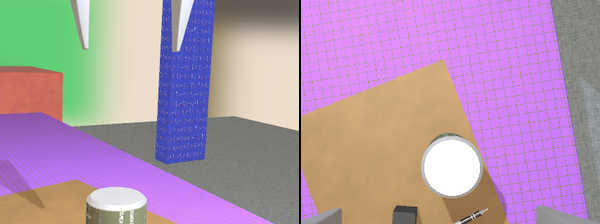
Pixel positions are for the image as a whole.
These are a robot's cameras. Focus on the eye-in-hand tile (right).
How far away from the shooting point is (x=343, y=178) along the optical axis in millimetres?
420

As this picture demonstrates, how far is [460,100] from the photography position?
43.2 centimetres

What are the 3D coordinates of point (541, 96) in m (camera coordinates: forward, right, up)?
(0.436, 0.132, 0.021)

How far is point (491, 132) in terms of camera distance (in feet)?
1.41

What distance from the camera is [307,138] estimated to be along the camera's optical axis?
42.1cm

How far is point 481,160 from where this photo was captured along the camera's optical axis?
308mm

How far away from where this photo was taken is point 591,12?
3.988 ft

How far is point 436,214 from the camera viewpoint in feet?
1.39

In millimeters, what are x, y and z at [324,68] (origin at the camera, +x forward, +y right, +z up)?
(427, -189, 66)

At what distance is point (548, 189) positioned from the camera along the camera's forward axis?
430 mm

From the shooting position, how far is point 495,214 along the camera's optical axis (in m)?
0.42
